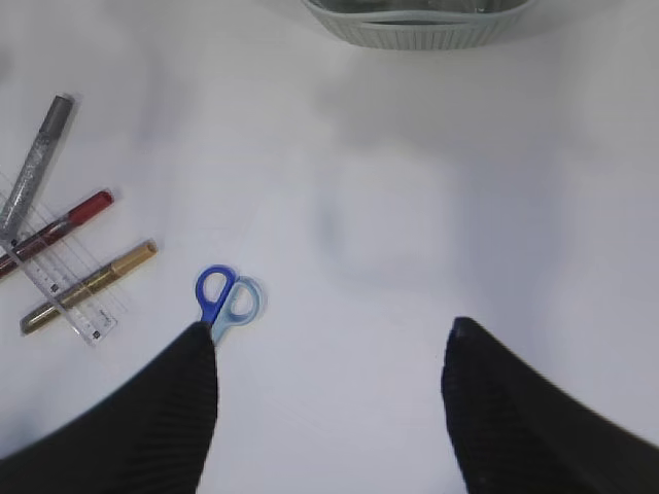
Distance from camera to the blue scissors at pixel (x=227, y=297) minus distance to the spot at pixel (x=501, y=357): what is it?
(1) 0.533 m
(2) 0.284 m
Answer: 2
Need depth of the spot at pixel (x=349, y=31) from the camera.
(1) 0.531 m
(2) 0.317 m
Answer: 2
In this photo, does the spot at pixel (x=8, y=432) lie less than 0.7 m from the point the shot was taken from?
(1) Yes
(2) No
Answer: 1
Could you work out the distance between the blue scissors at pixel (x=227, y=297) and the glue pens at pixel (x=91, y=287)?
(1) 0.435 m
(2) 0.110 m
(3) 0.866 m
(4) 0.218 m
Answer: 2
